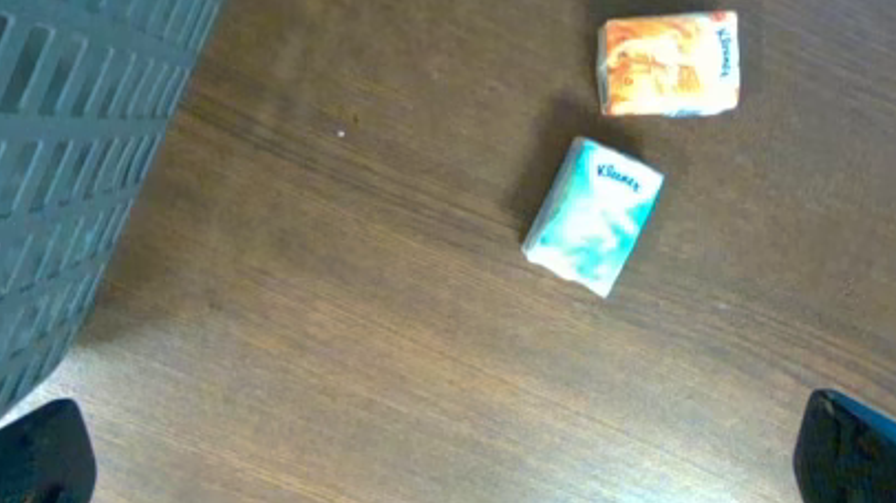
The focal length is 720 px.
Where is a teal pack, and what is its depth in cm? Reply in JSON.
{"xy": [596, 210], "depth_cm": 39.2}
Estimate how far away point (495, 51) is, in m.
0.419
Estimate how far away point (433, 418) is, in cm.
42.5
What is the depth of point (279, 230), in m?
0.419
